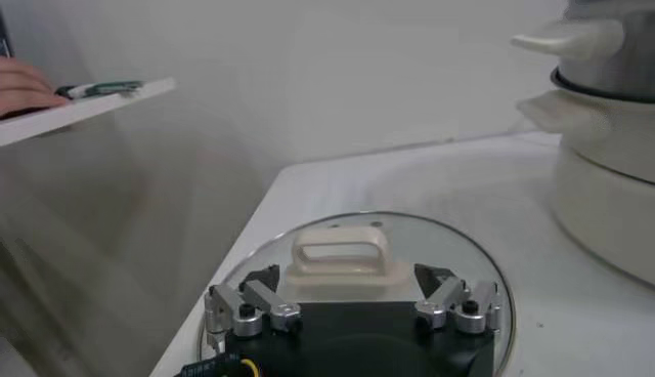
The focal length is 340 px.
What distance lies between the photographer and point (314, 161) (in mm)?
671

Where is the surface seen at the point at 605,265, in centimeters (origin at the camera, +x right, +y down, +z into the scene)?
(23.9, 6.4, 29.0)

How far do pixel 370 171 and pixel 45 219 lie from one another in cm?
83.6

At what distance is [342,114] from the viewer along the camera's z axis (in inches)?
24.58

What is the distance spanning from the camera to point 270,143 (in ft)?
2.199

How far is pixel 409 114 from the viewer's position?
607mm

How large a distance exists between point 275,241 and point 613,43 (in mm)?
368

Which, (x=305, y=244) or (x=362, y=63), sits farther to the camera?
(x=362, y=63)

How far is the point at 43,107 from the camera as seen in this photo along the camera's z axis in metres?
0.377

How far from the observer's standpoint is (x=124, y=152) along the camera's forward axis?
2.376ft

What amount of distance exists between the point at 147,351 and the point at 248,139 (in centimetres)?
78.5

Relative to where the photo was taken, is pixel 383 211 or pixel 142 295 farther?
pixel 142 295

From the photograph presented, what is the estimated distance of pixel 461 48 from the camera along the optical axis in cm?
55.0

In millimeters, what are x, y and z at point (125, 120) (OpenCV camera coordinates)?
(-426, -148, 692)

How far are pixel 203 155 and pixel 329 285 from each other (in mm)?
504

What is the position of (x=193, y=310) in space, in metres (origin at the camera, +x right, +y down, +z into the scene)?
(-0.138, 0.120, 0.336)

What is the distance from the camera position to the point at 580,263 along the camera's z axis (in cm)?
29.7

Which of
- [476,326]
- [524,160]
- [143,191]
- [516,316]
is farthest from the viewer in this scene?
[143,191]

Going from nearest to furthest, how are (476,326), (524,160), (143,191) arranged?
1. (476,326)
2. (524,160)
3. (143,191)

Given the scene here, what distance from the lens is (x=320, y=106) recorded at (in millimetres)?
623

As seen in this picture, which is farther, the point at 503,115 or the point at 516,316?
the point at 503,115

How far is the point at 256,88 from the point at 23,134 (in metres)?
0.381

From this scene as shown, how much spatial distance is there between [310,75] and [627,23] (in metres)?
0.459
